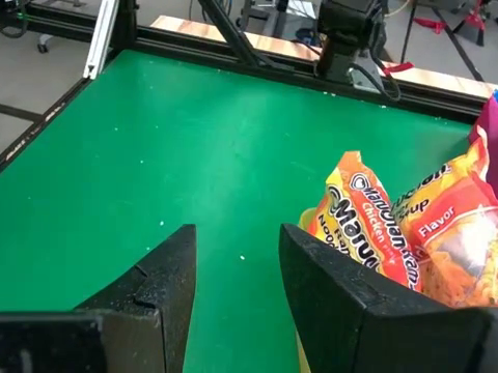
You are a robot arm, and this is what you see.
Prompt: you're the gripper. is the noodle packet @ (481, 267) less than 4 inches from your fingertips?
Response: no

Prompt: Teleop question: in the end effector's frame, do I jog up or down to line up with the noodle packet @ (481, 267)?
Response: down

